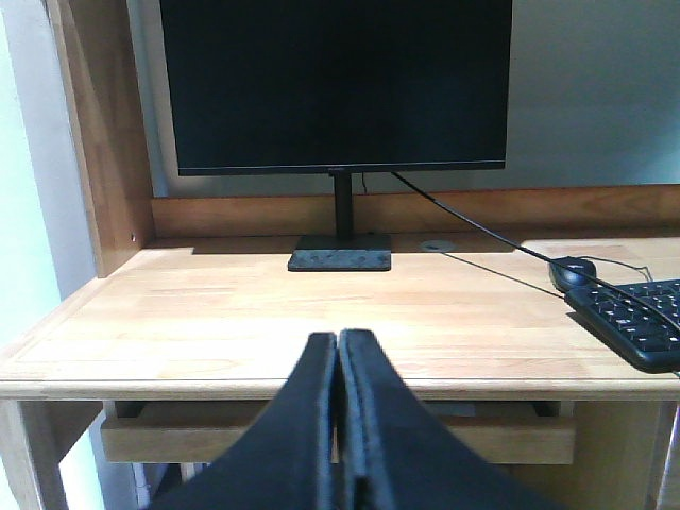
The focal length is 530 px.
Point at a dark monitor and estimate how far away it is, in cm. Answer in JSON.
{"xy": [335, 86], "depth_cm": 82.2}
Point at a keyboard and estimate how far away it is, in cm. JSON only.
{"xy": [638, 320], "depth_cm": 59.5}
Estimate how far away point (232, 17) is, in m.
0.798
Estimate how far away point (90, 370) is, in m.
0.595
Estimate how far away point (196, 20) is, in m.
0.800
